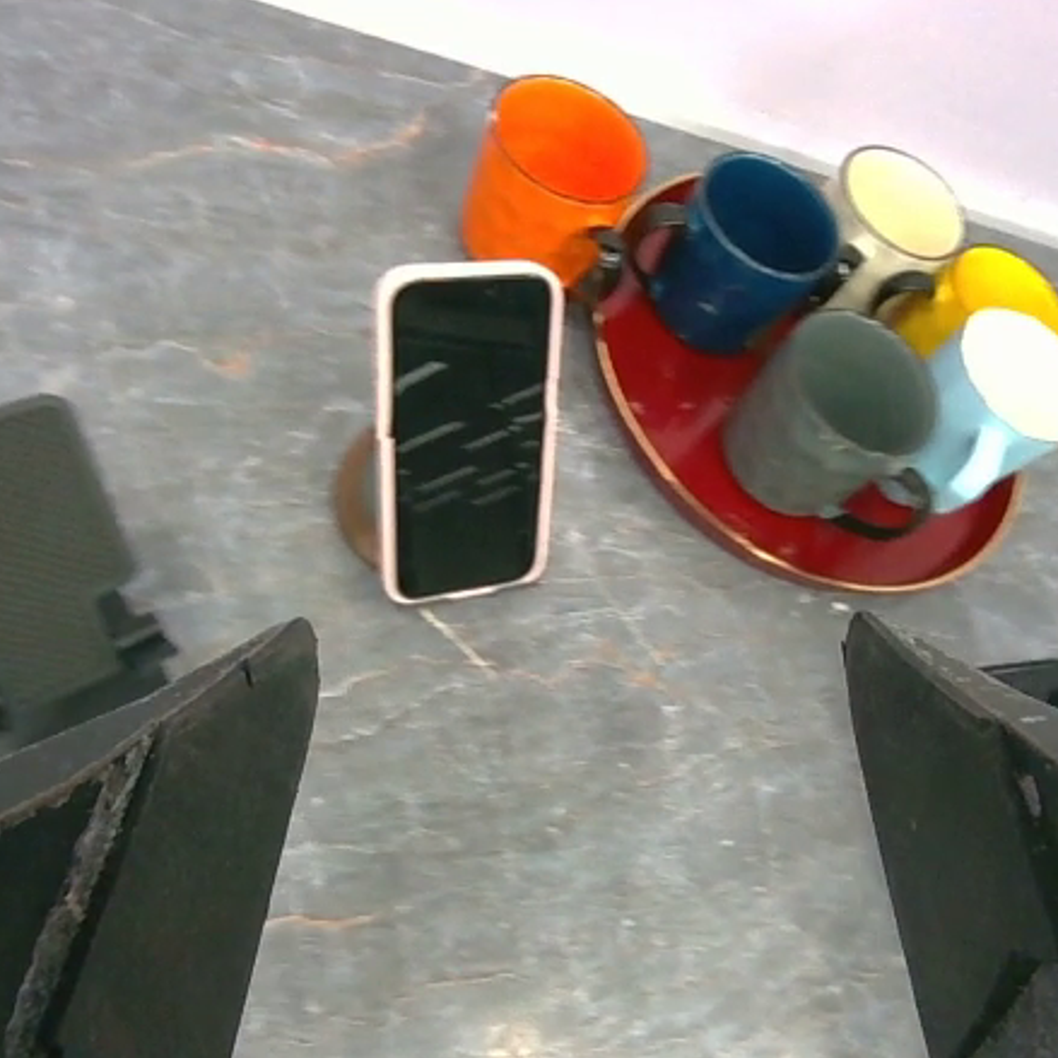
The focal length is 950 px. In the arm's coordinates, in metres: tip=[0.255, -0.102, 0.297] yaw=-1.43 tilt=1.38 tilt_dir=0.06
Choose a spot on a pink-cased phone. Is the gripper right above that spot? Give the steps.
Pink-cased phone: pixel (430, 271)
Going straight down, the gripper lands at: (330, 878)
Error right in the image ≈ -0.007 m (as if seen from straight overhead; perspective puts the point's pixel right of the landing spot)
Error up in the image ≈ 0.201 m
Image right, in the arm's axes = (cos(yaw), sin(yaw)) = (cos(-1.43), sin(-1.43)) = (0.140, -0.990)
Image up, in the arm's axes = (-sin(yaw), cos(yaw)) = (0.990, 0.140)
Move = error right × image right + error up × image up = -0.007 × (0.140, -0.990) + 0.201 × (0.990, 0.140) = (0.198, 0.035) m
Goal = tip + move = (0.255, -0.102) + (0.198, 0.035) = (0.453, -0.067) m
Distance to move = √(0.198² + 0.035²) = 0.201 m
Lined up (within 0.02 m)? 0.201 ≥ 0.02, so no
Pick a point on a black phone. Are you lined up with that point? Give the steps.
Black phone: pixel (468, 331)
Going straight down, the gripper lands at: (330, 878)
Error right in the image ≈ 0.014 m
Error up in the image ≈ 0.191 m
Image right, in the arm's axes = (cos(yaw), sin(yaw)) = (cos(-1.43), sin(-1.43)) = (0.140, -0.990)
Image up, in the arm's axes = (-sin(yaw), cos(yaw)) = (0.990, 0.140)
Move = error right × image right + error up × image up = 0.014 × (0.140, -0.990) + 0.191 × (0.990, 0.140) = (0.191, 0.013) m
Goal = tip + move = (0.255, -0.102) + (0.191, 0.013) = (0.446, -0.089) m
Distance to move = √(0.191² + 0.013²) = 0.191 m
Lined up (within 0.02 m)? 0.191 ≥ 0.02, so no
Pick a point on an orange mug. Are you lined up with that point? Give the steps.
Orange mug: pixel (521, 191)
Going straight down, the gripper lands at: (330, 878)
Error right in the image ≈ 0.046 m
Error up in the image ≈ 0.324 m
Image right, in the arm's axes = (cos(yaw), sin(yaw)) = (cos(-1.43), sin(-1.43)) = (0.140, -0.990)
Image up, in the arm's axes = (-sin(yaw), cos(yaw)) = (0.990, 0.140)
Move = error right × image right + error up × image up = 0.046 × (0.140, -0.990) + 0.324 × (0.990, 0.140) = (0.327, 0.000) m
Goal = tip + move = (0.255, -0.102) + (0.327, 0.000) = (0.582, -0.102) m
Distance to move = √(0.327² + 0.000²) = 0.327 m
Lined up (within 0.02 m)? 0.327 ≥ 0.02, so no
